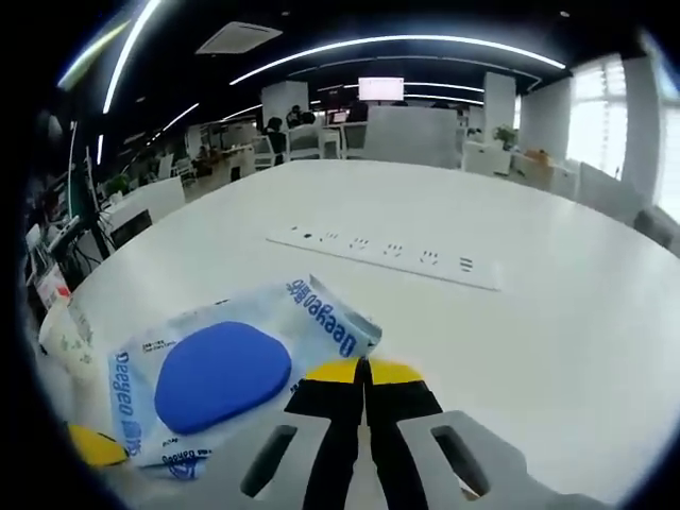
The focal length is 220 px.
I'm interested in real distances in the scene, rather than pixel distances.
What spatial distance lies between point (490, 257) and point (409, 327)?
0.150 m

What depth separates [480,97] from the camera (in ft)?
11.574

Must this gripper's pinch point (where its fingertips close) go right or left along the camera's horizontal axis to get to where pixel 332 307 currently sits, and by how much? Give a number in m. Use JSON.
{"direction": "left", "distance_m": 0.031}

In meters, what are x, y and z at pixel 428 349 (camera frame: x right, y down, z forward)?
(0.048, 0.065, 0.148)

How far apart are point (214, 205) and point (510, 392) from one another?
602 millimetres

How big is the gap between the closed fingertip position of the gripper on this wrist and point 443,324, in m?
0.066

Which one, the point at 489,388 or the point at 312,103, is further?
the point at 312,103

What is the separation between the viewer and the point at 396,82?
2.265 m

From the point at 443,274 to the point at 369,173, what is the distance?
435 millimetres

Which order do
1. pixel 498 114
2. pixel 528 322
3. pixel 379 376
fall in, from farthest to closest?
1. pixel 498 114
2. pixel 528 322
3. pixel 379 376

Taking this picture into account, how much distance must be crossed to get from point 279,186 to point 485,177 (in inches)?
23.30

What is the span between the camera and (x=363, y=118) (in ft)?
6.584

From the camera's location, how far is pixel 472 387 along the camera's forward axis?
0.388 feet

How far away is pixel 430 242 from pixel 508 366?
0.175 m

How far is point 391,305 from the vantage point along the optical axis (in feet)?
0.610

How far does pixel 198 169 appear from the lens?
151.96 inches

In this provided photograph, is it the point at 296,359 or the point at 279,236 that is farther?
the point at 279,236

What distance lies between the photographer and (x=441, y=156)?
0.899m

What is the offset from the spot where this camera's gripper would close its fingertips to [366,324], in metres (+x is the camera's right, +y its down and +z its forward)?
(-0.008, -0.015, 0.006)

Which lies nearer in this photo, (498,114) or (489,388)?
(489,388)

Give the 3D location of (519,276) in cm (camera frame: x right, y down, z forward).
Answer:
(17.7, 2.0, 20.8)

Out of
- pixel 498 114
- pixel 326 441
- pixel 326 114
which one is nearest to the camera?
pixel 326 441

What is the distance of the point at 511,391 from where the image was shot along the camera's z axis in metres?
0.109

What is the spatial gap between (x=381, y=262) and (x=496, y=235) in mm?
187

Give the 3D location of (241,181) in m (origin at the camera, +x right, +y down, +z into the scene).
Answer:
(-0.383, -0.249, 0.617)

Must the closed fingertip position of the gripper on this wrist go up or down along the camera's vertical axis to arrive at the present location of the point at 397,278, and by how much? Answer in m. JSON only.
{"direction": "up", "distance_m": 0.036}

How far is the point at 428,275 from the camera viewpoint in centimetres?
21.6
